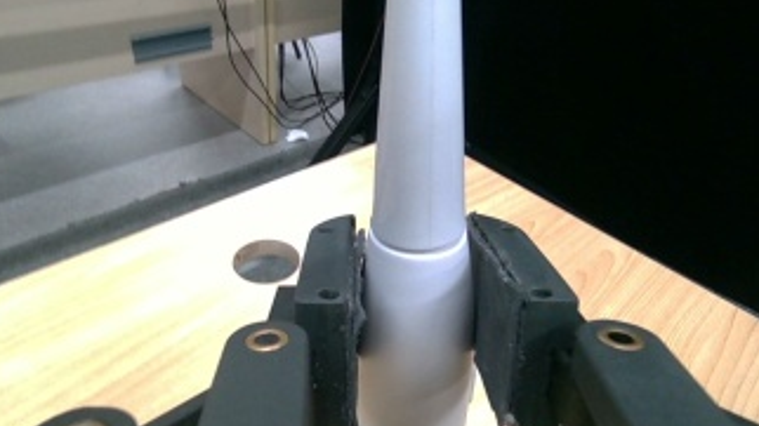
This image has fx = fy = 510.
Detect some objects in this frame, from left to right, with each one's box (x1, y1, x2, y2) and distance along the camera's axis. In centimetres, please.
- black cable: [278, 40, 344, 115]; 184.6 cm
- black cable: [304, 40, 339, 129]; 181.0 cm

